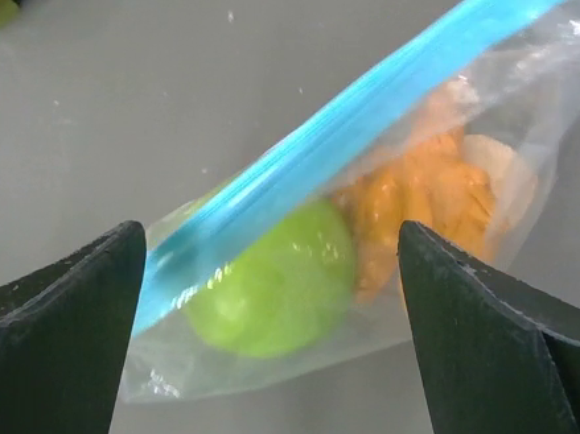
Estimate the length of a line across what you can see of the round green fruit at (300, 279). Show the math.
Real span ≈ 7.2 cm
Opposite edges: (218, 347), (350, 239)
Span in pixels = √((350 − 218)² + (347 − 239)²) = 171 px
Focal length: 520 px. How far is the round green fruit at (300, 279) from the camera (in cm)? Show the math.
Depth = focal length × real span / span in pixels = 520 × 7.2 / 171 = 21.9 cm
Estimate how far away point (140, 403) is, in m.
0.32
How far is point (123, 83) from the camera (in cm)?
37.5
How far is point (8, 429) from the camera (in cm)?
7.3
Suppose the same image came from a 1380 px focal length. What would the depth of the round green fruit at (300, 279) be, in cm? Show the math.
Depth = focal length × real span / span in pixels = 1380 × 7.2 / 171 = 58.1 cm
